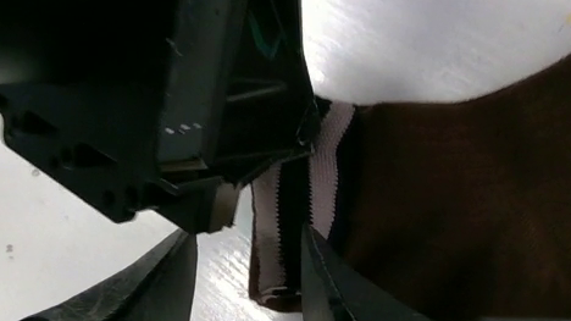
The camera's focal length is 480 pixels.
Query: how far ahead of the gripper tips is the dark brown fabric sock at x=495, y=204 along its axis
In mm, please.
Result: 16 millimetres
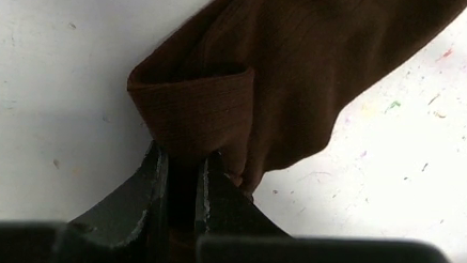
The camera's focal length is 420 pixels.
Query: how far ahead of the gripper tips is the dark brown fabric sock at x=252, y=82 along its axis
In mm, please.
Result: 25 millimetres
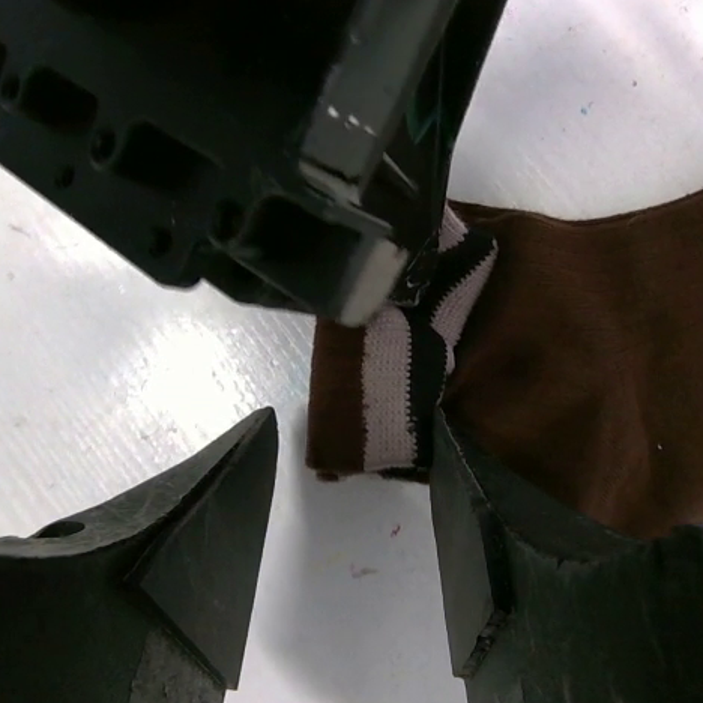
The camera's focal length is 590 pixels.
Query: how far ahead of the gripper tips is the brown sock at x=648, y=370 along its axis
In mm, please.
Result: 19 millimetres
